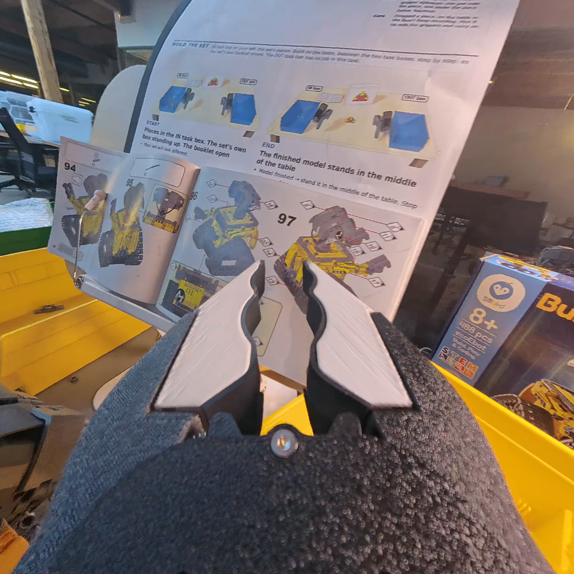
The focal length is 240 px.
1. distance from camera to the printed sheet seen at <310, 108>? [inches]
7.2 inches
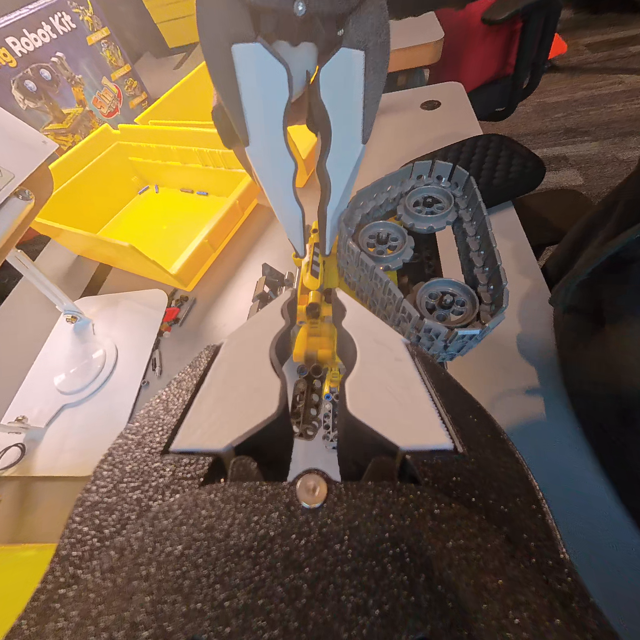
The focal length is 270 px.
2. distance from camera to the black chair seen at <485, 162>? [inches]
14.2 inches
